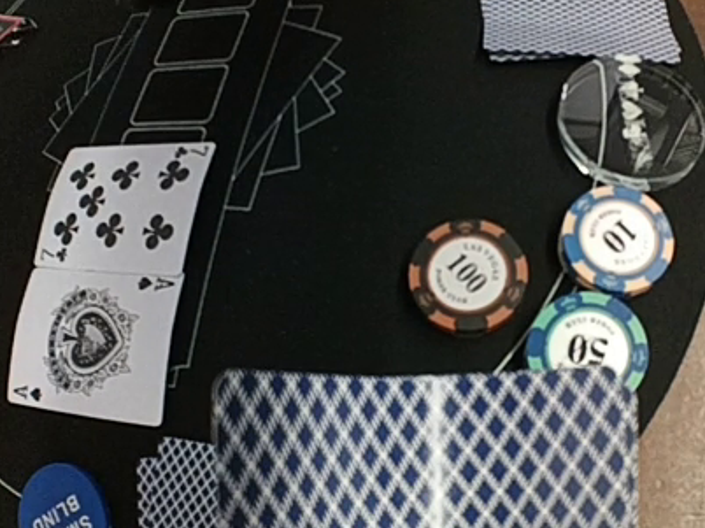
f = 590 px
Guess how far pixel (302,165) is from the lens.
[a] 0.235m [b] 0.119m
a
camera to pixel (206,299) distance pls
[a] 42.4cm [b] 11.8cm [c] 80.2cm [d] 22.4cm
d
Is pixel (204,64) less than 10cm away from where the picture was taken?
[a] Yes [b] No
b
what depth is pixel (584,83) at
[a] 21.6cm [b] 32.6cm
a
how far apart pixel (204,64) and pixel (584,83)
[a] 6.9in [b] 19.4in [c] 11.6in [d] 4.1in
a
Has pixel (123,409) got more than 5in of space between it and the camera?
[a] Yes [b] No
a
